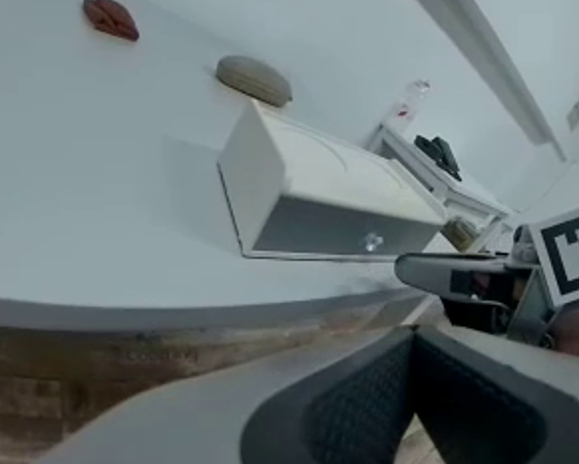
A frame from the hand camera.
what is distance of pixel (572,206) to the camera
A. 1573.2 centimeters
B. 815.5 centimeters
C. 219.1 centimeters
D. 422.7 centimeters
C
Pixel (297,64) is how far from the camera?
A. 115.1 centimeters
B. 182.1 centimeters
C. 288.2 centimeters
A
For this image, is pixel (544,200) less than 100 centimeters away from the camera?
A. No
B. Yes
A
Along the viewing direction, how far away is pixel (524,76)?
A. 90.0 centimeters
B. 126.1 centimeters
B
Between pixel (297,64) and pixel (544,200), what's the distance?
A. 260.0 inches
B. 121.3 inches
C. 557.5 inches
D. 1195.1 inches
B
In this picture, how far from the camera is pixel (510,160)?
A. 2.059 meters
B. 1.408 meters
A
